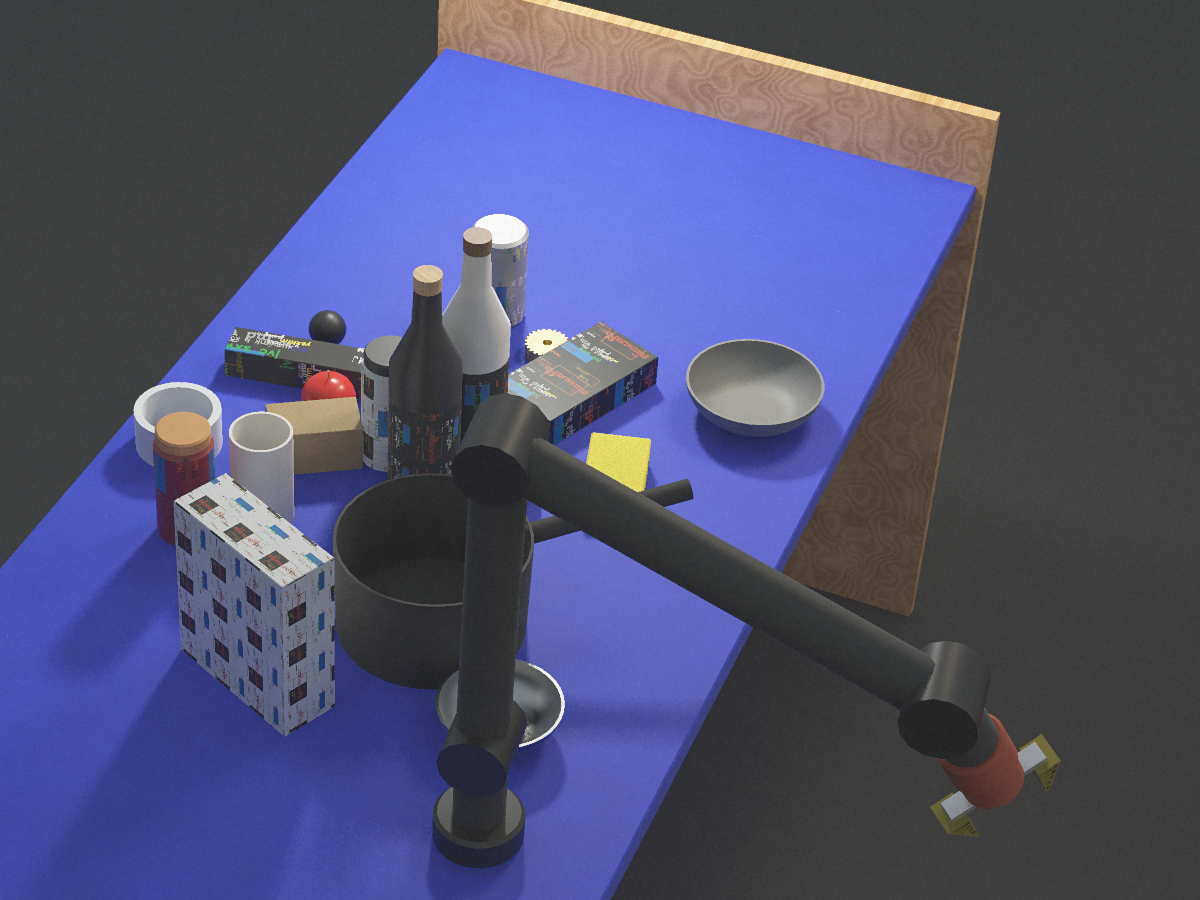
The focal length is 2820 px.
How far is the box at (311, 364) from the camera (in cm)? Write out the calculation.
True span ≈ 15.6 cm
Endpoints: (224, 350), (360, 373)
Span in pixels = √((360 - 224)² + (373 - 350)²) = 138 px
Depth = focal length · true span / span in pixels = 2820 · 15.6 / 138 = 318.8 cm
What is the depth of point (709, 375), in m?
3.190
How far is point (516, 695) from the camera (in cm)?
279.2
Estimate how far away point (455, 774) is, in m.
2.558
